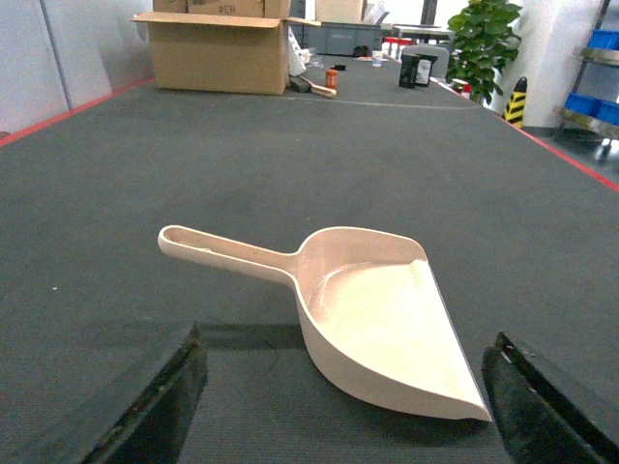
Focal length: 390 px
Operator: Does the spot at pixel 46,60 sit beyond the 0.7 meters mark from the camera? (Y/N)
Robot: Y
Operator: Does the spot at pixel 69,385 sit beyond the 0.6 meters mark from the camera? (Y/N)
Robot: N
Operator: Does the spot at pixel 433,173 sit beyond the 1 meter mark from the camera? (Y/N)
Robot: N
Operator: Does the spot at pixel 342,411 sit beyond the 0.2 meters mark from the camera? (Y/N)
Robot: Y
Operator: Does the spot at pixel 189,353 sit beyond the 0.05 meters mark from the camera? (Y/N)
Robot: Y
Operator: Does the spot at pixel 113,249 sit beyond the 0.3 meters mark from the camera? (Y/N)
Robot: Y
